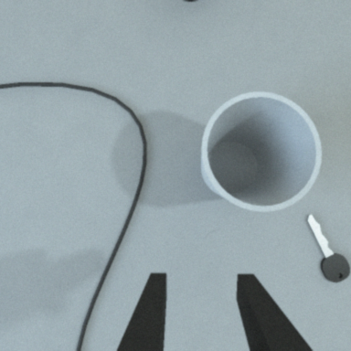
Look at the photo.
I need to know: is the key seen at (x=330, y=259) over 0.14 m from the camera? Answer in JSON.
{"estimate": true}
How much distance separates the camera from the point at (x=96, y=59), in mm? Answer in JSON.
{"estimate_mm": 247}
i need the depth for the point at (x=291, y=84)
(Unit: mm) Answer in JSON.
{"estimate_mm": 253}
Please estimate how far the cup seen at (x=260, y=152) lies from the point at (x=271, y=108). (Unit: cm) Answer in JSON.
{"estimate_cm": 5.3}
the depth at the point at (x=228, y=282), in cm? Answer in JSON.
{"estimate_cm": 23.5}
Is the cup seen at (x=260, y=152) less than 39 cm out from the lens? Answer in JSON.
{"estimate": true}
